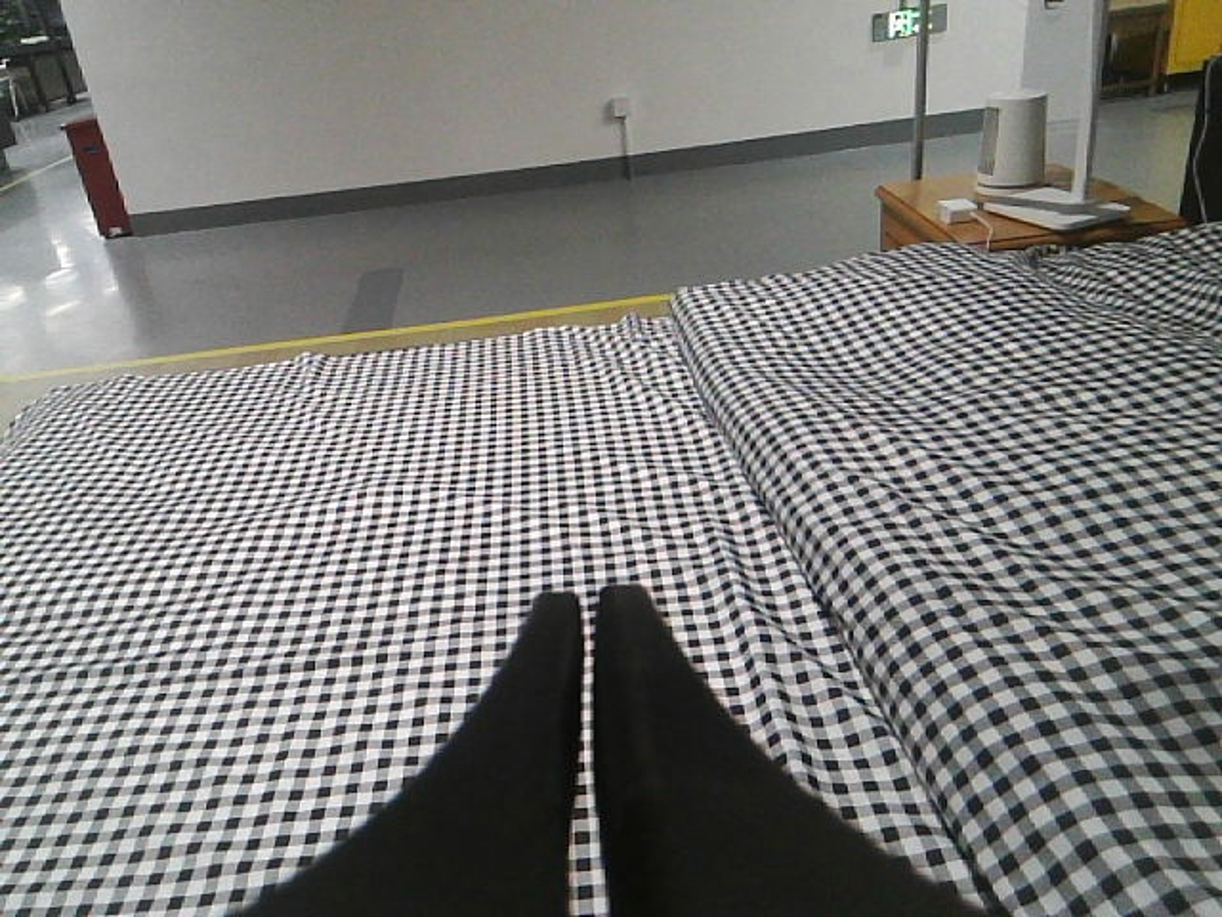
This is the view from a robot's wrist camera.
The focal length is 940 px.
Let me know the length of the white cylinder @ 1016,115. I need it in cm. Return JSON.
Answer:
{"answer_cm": 17.6}
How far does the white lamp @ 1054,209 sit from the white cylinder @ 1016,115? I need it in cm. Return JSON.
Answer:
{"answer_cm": 21.6}
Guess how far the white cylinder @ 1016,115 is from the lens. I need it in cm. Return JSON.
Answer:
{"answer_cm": 179.6}
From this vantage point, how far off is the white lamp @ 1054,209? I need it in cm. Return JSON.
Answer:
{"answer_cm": 170.9}
